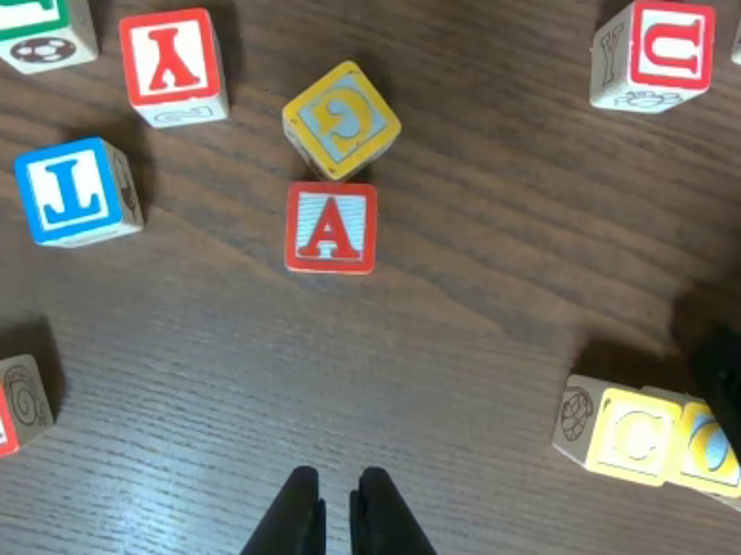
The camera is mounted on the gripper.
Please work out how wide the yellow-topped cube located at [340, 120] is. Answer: 3.3 centimeters
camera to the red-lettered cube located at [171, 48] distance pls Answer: 20.3 centimeters
